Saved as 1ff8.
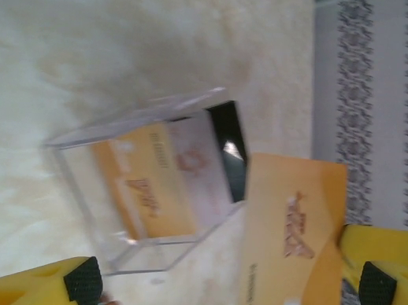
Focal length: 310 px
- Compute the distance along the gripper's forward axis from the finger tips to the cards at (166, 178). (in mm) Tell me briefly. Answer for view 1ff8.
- Around 113 mm forward.
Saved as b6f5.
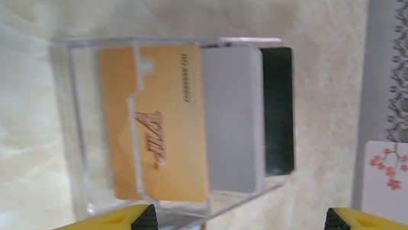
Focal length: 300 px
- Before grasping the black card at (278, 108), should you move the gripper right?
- Yes.
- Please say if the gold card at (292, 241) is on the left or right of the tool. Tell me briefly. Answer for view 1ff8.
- Hmm, right.
